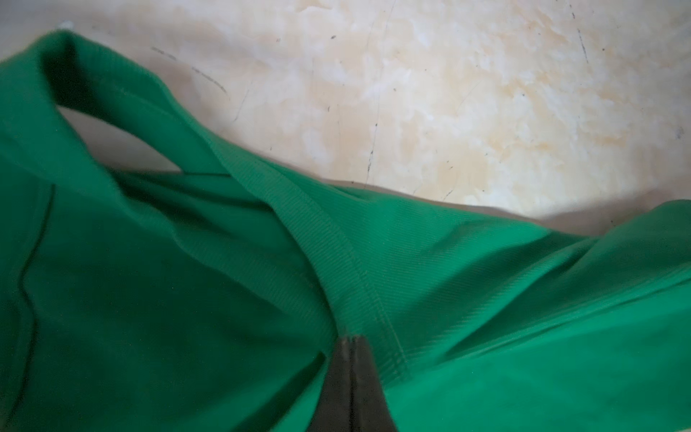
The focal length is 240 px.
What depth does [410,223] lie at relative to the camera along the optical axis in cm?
16.3

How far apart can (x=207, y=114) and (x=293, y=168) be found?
5.9 cm

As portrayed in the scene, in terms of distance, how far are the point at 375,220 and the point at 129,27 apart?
0.183 metres

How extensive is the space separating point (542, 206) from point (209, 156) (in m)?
0.258

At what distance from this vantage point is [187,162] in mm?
136

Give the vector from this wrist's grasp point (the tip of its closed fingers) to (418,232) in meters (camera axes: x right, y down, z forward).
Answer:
(0.047, -0.039, 0.069)

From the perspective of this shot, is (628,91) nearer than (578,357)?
No

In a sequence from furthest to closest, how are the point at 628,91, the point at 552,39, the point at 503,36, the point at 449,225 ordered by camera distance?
the point at 628,91
the point at 552,39
the point at 503,36
the point at 449,225

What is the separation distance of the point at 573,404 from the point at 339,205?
0.209 meters

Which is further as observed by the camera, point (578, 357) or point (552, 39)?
point (552, 39)

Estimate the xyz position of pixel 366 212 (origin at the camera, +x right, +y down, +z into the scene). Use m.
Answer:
(0.011, -0.001, 0.153)

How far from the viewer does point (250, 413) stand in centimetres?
11.9

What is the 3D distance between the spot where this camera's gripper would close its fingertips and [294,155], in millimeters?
112

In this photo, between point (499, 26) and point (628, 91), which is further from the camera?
point (628, 91)

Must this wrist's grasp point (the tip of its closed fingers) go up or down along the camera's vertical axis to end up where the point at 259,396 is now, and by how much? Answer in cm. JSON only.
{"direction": "down", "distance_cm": 3.4}

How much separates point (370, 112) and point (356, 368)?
0.155 metres

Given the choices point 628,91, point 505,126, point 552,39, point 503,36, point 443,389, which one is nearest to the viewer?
point 443,389

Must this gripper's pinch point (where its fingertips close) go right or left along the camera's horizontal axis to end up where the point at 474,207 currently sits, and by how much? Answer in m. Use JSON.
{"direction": "right", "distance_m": 0.099}

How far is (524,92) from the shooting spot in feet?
0.754

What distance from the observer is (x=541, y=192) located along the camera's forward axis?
0.698 feet

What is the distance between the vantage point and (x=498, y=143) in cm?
20.9

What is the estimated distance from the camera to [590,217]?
22.4 centimetres

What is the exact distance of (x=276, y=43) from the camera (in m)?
0.168

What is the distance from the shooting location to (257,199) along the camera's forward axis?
140mm

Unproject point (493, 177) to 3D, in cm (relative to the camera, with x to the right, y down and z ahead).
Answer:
(11.9, -2.8, 20.0)

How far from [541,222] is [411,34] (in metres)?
0.185

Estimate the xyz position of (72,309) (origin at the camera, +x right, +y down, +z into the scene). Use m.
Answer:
(-0.124, 0.040, 0.108)
